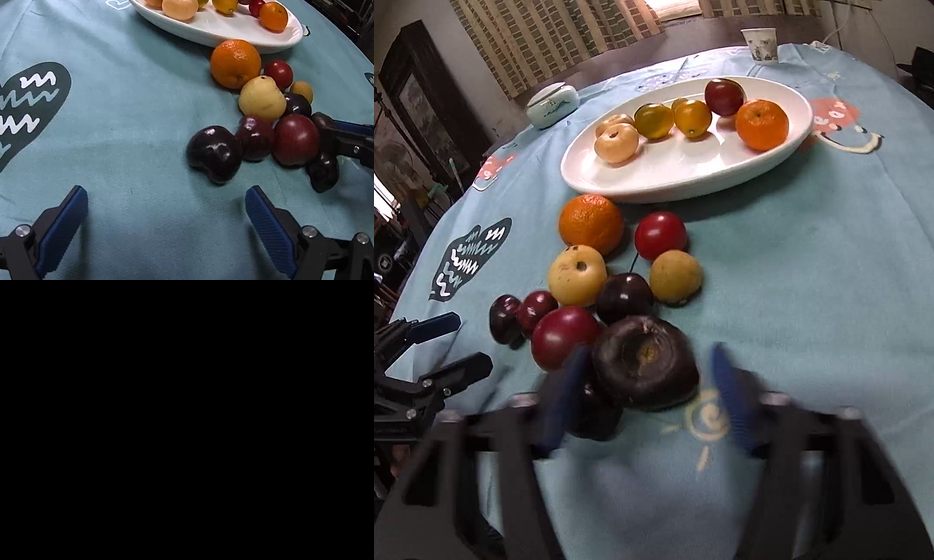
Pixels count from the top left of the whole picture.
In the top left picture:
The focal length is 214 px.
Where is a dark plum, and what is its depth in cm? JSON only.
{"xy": [214, 152], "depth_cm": 12.2}
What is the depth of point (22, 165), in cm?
12.6
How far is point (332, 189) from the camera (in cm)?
13.2
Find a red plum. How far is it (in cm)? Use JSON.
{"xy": [296, 139], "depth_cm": 12.8}
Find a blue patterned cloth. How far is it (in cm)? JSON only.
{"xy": [61, 46], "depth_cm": 20.5}
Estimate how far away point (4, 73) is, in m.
0.175
